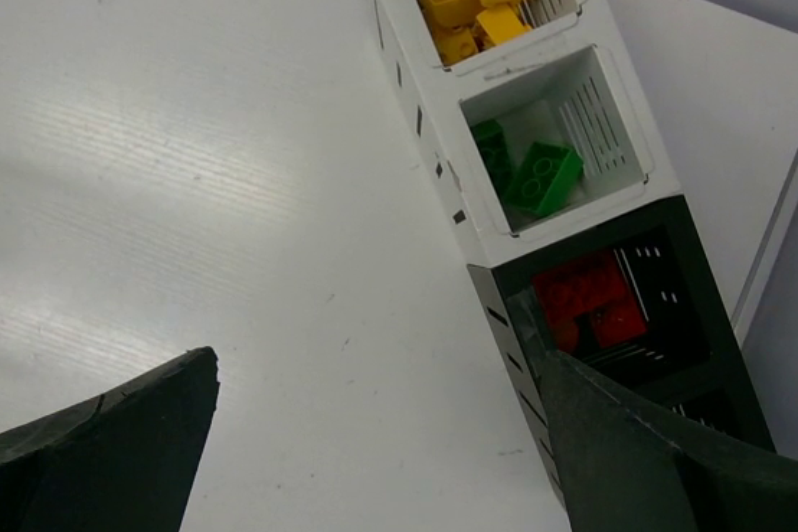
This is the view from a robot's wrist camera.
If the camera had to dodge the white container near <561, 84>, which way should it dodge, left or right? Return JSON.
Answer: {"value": "left"}
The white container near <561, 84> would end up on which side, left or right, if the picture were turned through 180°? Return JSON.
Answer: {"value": "left"}
